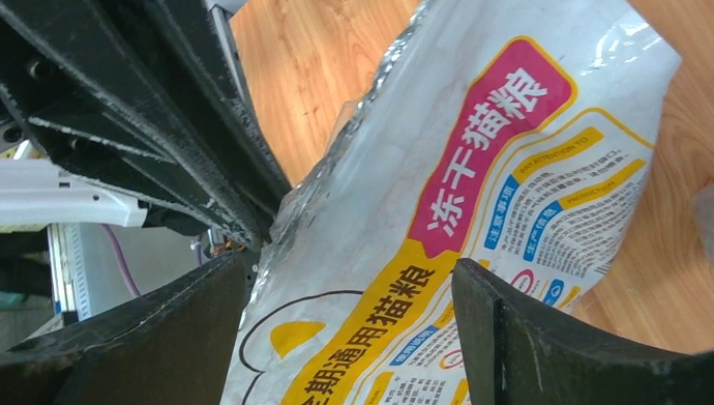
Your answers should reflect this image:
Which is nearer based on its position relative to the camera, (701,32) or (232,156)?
(232,156)

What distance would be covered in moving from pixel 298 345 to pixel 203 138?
0.087 metres

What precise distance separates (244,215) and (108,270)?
74.0 cm

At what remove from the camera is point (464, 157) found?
0.533 feet

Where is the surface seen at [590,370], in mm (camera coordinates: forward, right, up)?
(55, 30, -21)

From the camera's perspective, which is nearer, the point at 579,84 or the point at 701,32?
the point at 579,84

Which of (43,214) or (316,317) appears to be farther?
(43,214)

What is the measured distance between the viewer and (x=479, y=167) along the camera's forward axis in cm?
16.8

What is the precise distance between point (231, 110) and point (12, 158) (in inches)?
14.62

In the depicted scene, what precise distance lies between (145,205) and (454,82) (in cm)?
37.8

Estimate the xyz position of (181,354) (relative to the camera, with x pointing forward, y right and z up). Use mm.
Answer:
(98, -39, -34)

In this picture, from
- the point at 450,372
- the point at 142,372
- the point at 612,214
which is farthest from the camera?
the point at 450,372

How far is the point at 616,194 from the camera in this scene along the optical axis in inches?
7.49

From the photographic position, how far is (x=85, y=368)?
6.6cm

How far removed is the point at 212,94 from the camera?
5.31 inches

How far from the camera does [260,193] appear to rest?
5.73 inches

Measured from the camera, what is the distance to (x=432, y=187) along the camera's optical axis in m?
0.161

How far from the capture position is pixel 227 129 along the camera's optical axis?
0.461ft

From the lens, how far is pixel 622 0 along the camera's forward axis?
0.139 metres

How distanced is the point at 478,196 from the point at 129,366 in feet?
0.444

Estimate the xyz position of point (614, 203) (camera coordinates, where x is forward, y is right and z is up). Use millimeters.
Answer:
(195, 115, 0)

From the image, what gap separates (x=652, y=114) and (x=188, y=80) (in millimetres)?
160

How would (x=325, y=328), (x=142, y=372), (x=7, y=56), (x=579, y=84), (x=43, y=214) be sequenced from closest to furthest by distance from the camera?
(x=142, y=372) < (x=7, y=56) < (x=579, y=84) < (x=325, y=328) < (x=43, y=214)
